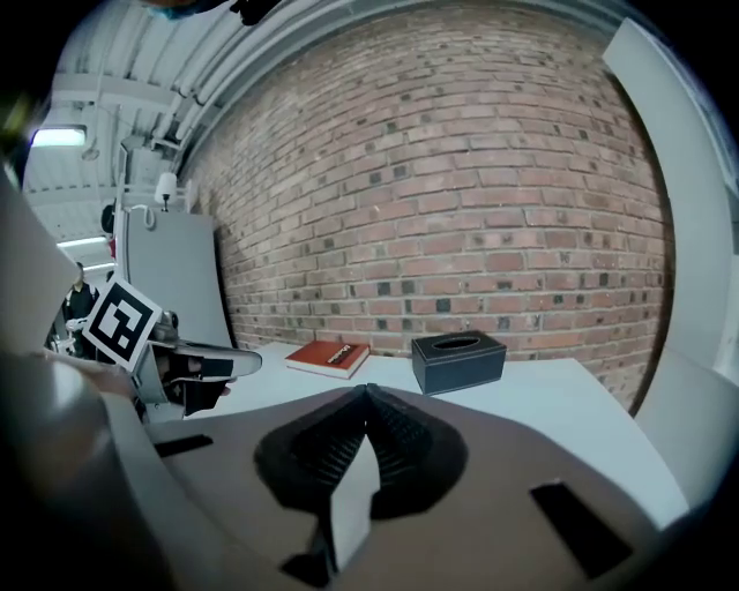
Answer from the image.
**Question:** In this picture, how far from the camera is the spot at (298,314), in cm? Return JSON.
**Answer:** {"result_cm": 69.0}

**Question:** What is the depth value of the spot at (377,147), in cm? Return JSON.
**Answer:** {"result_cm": 45.2}

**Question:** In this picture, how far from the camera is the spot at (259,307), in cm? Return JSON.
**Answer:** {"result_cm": 78.4}

